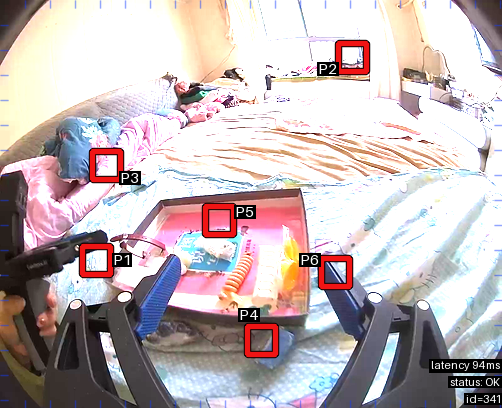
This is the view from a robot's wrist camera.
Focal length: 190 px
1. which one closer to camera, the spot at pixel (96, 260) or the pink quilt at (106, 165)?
The spot at pixel (96, 260)
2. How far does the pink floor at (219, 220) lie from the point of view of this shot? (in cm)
35.9 cm
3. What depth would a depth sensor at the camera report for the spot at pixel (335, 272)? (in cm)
9.2 cm
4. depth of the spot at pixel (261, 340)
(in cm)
16.7 cm
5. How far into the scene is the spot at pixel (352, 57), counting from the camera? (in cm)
180.2 cm
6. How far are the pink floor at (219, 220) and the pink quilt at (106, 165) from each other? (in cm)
65.2 cm
